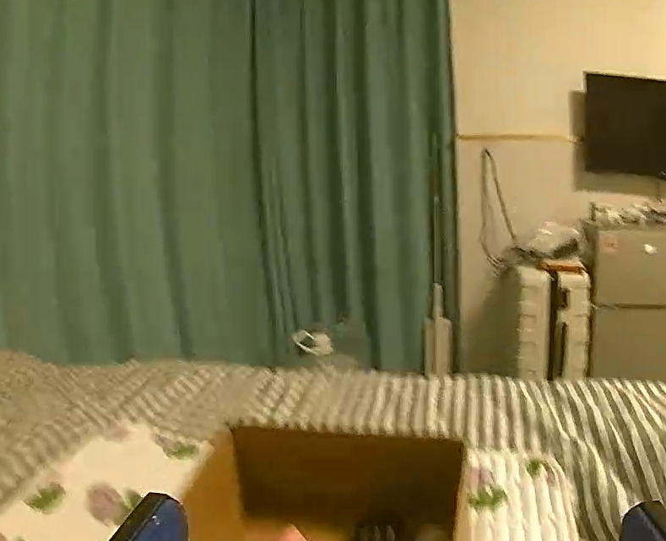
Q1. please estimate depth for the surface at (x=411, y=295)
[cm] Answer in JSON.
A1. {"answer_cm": 237}

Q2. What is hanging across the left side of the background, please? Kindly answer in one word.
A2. Curtains

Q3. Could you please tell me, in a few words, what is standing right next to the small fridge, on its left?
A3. A pale suitcase

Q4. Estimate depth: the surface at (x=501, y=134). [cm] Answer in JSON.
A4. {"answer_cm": 214}

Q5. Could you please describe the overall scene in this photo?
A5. This is an indoor room seen from over a bed with striped bedding and a floral-patterned cloth, with an open cardboard box in the foreground. Long green curtains hang behind the bed. On the right are a dark wall-mounted screen, a pale suitcase and a small fridge.

